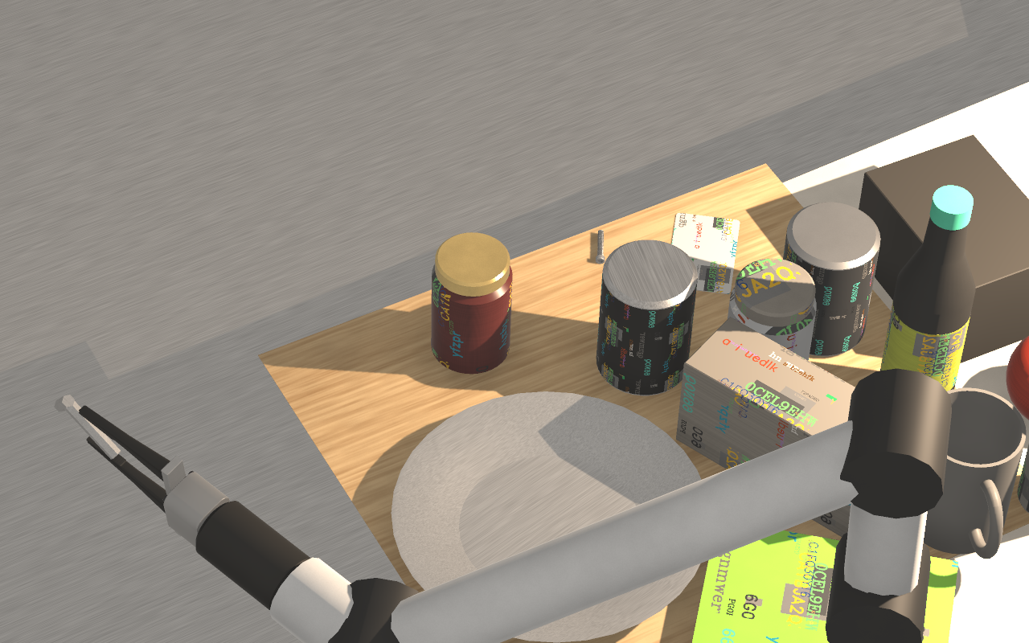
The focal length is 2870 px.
Q: The mug at (980,485) is how far from the bottle at (934,295)? Answer in a sentence.
A: Taking depth into account, the bottle at (934,295) and the mug at (980,485) are 0.15 metres apart.
Q: The jar at (471,303) is how far from pixel (922,362)? Answer in a sentence.
A: Taking depth into account, pixel (922,362) and the jar at (471,303) are 0.35 metres apart.
Q: Pixel (485,196) is how far from the card at (708,248)? Answer in a sentence.
A: Taking depth into account, the card at (708,248) and pixel (485,196) are 1.10 metres apart.
Q: Pixel (416,282) is how far from pixel (256,384)? Answer in a sentence.
A: Taking depth into account, pixel (256,384) and pixel (416,282) are 0.24 metres apart.
Q: Pixel (711,561) is how far from pixel (961,459)? Answer in a sentence.
A: Taking depth into account, pixel (961,459) and pixel (711,561) are 0.22 metres apart.
Q: Estimate how far from the lens the mug at (980,485) is. Answer in a sentence.
A: From the look of it, the mug at (980,485) is 2.13 metres from the camera.
Q: How far from the camera would you say the bottle at (934,295) is? Tell me briefly.
A: The bottle at (934,295) is at a depth of 2.16 metres.
Q: The card at (708,248) — depth? Answer in a sentence.
A: Measured from the camera, the card at (708,248) is 2.40 metres away.
